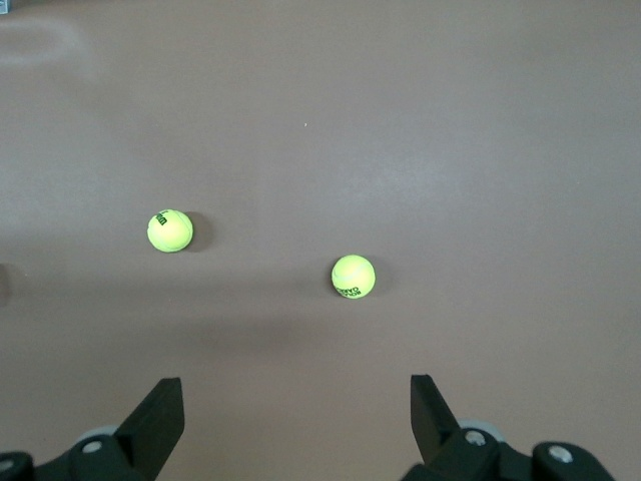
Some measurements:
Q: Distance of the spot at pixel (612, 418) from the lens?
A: Approx. 65.1 cm.
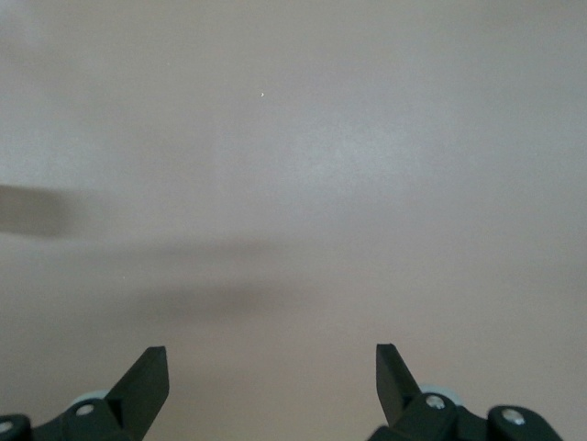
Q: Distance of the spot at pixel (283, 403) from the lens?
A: Approx. 60.8 cm.
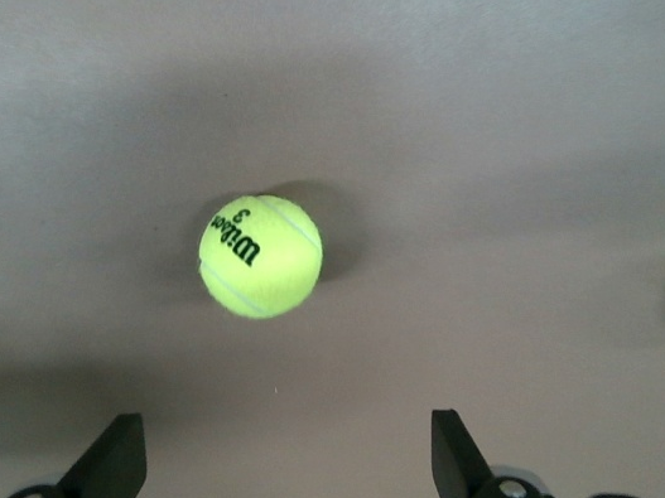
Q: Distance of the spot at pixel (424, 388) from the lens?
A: Approx. 34.9 cm.
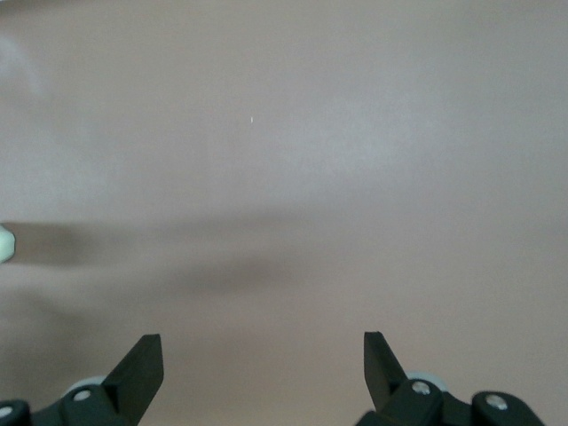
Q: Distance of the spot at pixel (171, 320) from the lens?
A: Approx. 61.0 cm.
